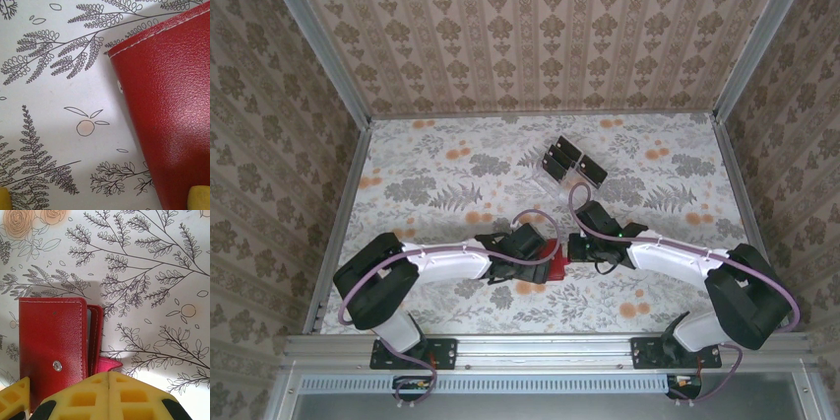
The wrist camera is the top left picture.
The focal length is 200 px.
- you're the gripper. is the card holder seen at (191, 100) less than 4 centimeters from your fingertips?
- no
